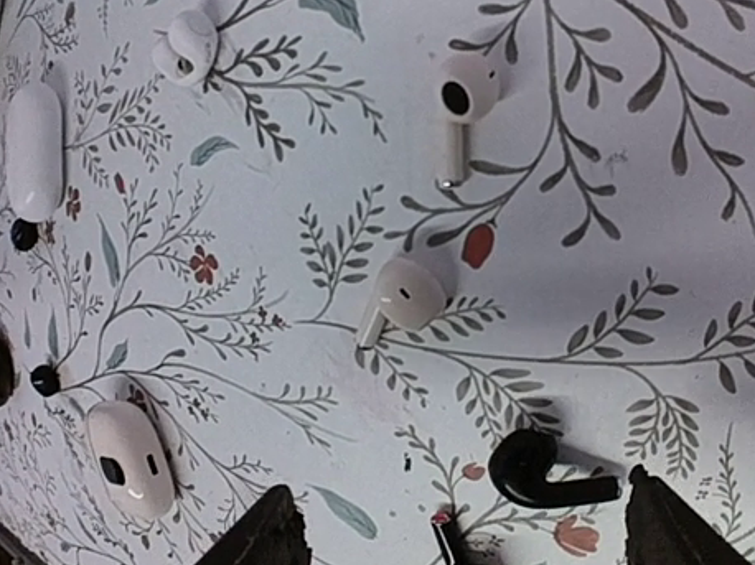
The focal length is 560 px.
What's the camera depth reading for the charging case located at [122, 437]? No need to be exact.
=> 0.19m
Looking down from my wrist, is the charging case located at [122, 437] off to my left? Answer yes or no.
=> yes
